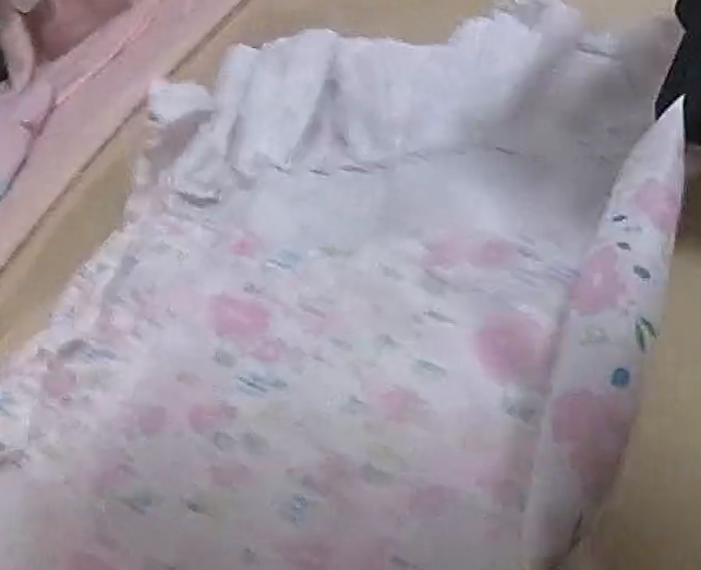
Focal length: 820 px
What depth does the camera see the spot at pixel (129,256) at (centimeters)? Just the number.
41.4
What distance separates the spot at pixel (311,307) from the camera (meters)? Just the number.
0.296
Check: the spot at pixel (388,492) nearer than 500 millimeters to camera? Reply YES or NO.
YES.
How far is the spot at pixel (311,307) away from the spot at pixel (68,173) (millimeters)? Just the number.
349
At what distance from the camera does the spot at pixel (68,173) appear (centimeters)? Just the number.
57.0
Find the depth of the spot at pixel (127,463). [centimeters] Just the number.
29.1
